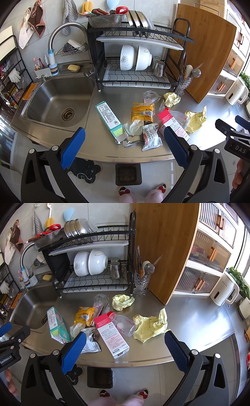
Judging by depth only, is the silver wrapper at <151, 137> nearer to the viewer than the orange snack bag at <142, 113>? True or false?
True
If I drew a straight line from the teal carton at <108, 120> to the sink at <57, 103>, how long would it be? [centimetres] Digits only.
68.4
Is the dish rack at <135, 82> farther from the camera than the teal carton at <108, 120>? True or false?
True
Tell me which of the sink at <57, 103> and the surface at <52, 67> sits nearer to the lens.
surface at <52, 67>
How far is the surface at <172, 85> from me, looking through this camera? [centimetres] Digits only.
43.1
